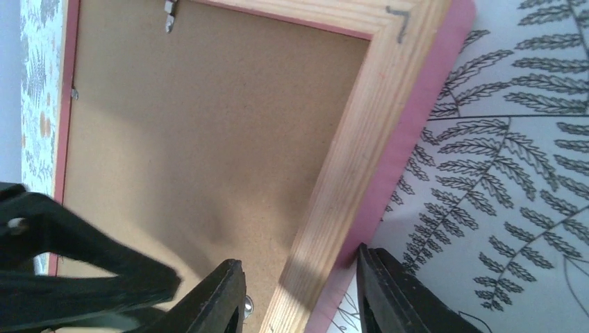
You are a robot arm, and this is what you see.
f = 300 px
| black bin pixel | black bin not visible |
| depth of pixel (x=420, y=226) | 8.8 centimeters |
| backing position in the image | (x=208, y=90) |
